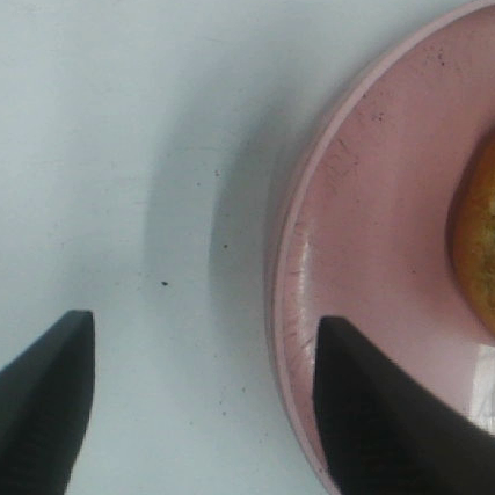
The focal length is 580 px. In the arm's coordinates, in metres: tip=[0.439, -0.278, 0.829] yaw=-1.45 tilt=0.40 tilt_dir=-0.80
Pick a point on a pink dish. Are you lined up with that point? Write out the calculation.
Pink dish: at (363, 262)
Going straight down, the gripper lands at: (138, 276)
Offset right in the image ≈ 0.078 m
Offset up in the image ≈ 0.001 m
Image right, in the arm's axes = (cos(yaw), sin(yaw)) = (cos(-1.45), sin(-1.45)) = (0.121, -0.993)
Image up, in the arm's axes = (-sin(yaw), cos(yaw)) = (0.993, 0.121)
Move = offset right * image right + offset up * image up = 0.078 * (0.121, -0.993) + 0.001 * (0.993, 0.121) = (0.010, -0.077) m
New position = tip + move = (0.439, -0.278) + (0.010, -0.077) = (0.449, -0.355) m
Length of the move = sqrt(0.010^2 + (-0.077)^2) = 0.078 m
Lined up (within 0.02 m)? 0.078 >= 0.02, so no
